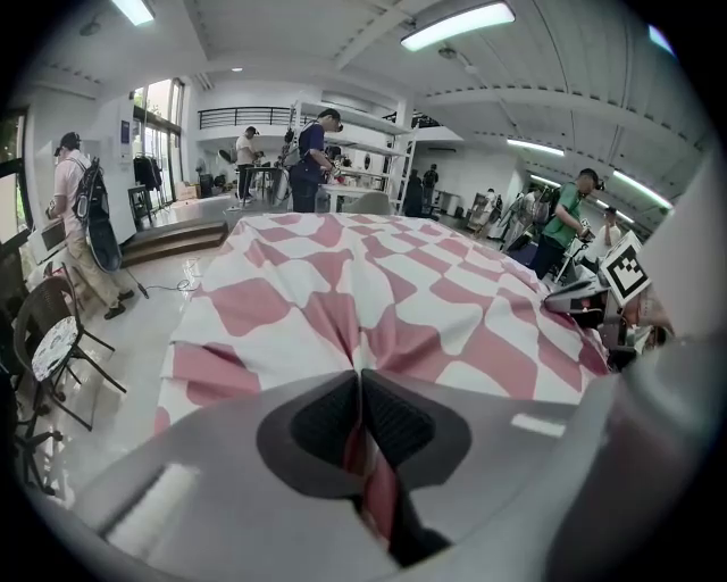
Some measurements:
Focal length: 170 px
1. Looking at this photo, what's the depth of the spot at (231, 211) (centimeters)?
227.7 cm.
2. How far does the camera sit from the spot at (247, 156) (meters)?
2.581 m.
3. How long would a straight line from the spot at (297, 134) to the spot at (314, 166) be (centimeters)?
39.1 cm.
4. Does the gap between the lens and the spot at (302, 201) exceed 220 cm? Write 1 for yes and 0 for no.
0
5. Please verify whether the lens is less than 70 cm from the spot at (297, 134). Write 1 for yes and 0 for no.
0
